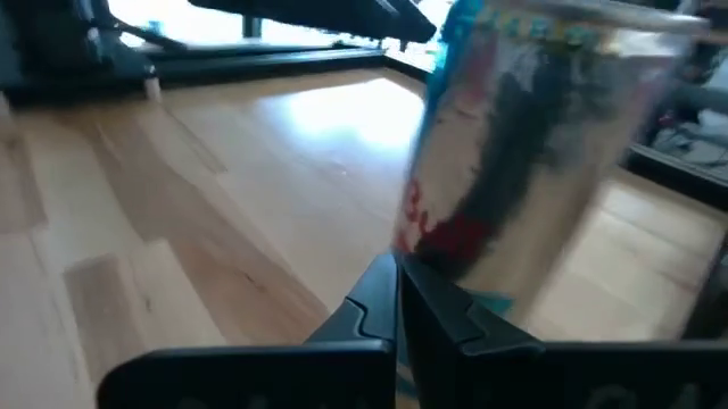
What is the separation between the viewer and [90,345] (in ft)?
0.473

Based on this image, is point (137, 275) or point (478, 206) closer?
point (478, 206)

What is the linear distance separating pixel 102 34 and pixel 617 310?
1.465 ft

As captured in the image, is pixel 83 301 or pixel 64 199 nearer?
pixel 83 301

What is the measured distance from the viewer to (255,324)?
0.529ft

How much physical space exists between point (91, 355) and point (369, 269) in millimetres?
126

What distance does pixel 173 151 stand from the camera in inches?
10.83

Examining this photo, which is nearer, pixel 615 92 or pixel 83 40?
pixel 615 92

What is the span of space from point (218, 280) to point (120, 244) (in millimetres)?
60

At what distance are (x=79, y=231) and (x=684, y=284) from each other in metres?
0.344

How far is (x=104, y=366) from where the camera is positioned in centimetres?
13.8

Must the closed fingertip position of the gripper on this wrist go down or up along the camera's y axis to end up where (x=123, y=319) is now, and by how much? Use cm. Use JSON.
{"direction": "down", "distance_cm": 3.0}

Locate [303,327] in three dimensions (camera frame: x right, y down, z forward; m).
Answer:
(-0.030, 0.054, 0.163)

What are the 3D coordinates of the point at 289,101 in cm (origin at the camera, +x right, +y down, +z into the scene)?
(-8.5, -10.9, 38.4)

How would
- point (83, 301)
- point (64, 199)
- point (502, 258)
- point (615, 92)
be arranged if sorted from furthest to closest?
1. point (64, 199)
2. point (83, 301)
3. point (502, 258)
4. point (615, 92)

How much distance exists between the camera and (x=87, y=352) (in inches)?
5.58

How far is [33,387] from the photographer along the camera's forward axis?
129 millimetres

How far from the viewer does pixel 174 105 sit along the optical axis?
0.343 m

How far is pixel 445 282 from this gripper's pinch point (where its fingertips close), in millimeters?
26

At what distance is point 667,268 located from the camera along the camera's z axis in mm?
229

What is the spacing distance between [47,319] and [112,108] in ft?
0.779

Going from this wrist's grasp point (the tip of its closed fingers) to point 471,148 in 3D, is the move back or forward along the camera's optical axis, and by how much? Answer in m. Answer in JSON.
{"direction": "back", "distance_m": 0.017}

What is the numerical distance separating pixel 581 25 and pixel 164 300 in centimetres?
18.2

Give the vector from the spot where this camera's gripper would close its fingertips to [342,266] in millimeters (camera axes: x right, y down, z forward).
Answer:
(-26, 13, 88)

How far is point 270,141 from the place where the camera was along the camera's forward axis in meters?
0.306

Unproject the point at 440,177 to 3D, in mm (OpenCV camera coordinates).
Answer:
(19, -8, 100)

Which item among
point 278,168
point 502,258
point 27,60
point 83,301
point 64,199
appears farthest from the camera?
point 27,60
